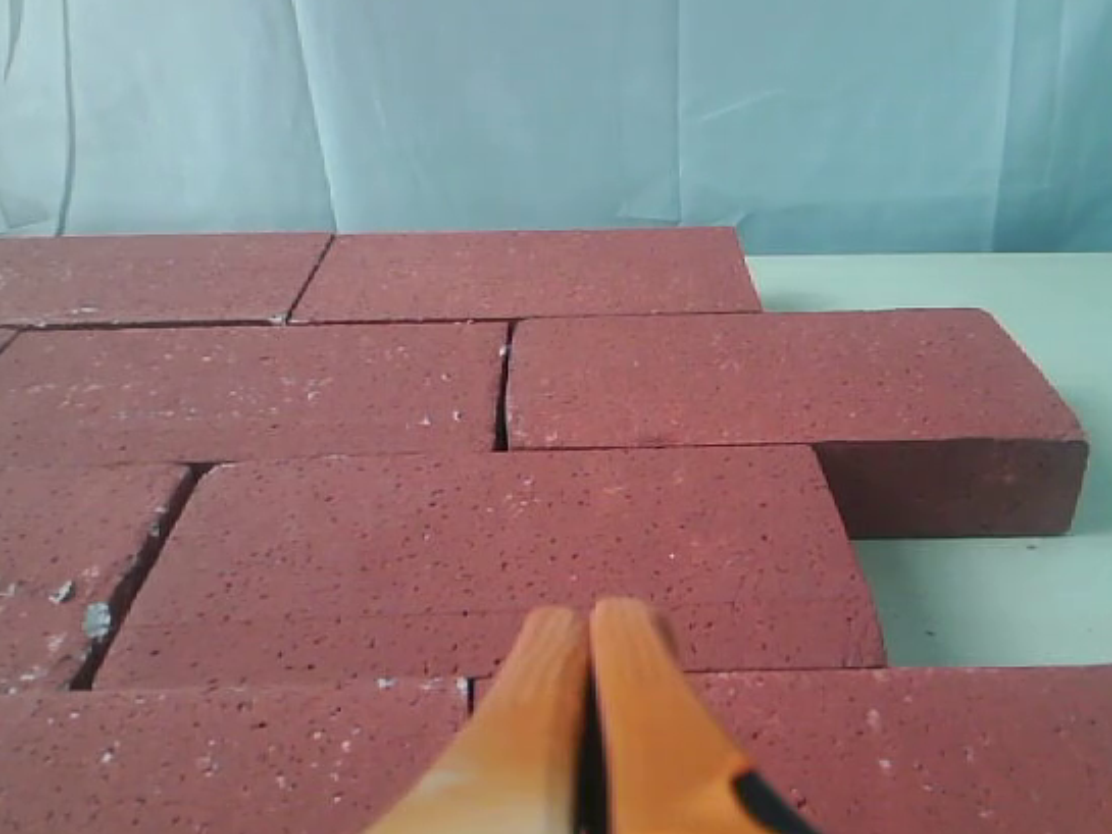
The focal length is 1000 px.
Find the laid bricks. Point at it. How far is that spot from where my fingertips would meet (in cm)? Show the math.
Where the fingertips would meet: pixel (595, 677), depth ≈ 12.0 cm
Laid bricks: pixel (500, 549), depth ≈ 35.0 cm
Ahead = object depth − fingertip depth = 35.0 − 12.0 = 23.0 cm
Right of the fingertips ≈ -3.4 cm
Down from the fingertips ≈ 1.6 cm
Distance = √(ahead² + right² + down²) = √(23.0² + (-3.4)² + 1.6²) = 23.3 cm
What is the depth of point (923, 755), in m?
0.273
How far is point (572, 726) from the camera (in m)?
0.087
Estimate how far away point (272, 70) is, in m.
0.658
